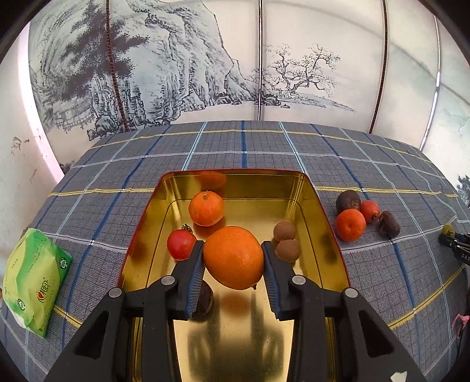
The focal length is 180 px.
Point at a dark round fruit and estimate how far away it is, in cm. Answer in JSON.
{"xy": [284, 230], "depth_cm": 18.0}
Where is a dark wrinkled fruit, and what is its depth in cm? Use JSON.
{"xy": [348, 199], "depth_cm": 20.2}
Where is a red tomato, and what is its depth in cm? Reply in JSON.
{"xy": [181, 240], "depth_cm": 16.4}
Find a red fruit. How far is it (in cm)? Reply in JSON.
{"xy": [369, 208], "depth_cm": 19.3}
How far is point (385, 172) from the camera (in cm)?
30.2
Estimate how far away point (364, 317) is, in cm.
4.6
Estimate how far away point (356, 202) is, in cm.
20.2
